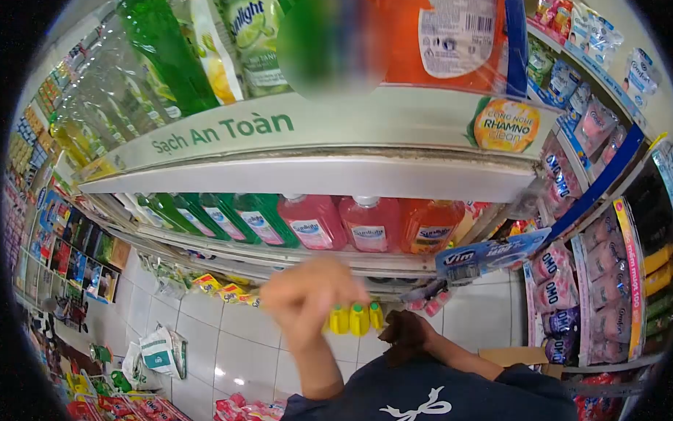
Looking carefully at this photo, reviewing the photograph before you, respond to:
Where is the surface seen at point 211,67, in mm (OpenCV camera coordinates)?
(-108, -120, 140)

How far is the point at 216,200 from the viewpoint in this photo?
41.7 cm

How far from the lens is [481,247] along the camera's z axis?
240mm

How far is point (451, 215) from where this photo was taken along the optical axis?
31.1 centimetres

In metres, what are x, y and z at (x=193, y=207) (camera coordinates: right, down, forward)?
(-0.334, -0.006, 0.451)

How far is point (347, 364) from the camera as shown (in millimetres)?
1128

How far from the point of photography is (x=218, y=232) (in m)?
0.550

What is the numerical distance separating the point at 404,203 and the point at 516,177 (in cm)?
21.3

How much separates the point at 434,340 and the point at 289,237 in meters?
0.402

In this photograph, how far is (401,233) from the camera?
0.405m

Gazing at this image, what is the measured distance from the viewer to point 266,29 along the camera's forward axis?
0.116 metres

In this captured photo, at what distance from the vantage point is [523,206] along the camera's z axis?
0.158 m

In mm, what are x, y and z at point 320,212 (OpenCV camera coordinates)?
(-26, 4, 363)

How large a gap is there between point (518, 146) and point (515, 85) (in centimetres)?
5.4

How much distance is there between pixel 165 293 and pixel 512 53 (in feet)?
6.680

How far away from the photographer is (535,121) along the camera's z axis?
0.111 metres
